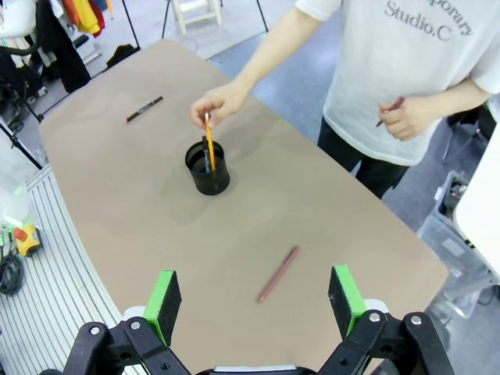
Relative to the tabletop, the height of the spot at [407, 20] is 333 mm.
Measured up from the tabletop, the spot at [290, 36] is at 218 mm.
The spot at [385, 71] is 197 mm above the tabletop.
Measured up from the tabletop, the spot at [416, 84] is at 202 mm.
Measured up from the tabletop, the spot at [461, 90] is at 235 mm.
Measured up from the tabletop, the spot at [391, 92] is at 148 mm.
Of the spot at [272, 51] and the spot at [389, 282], the spot at [272, 51] is higher.
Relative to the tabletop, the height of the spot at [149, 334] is 465 mm.
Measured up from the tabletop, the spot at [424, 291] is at 0 mm.
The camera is 565 mm above the tabletop.
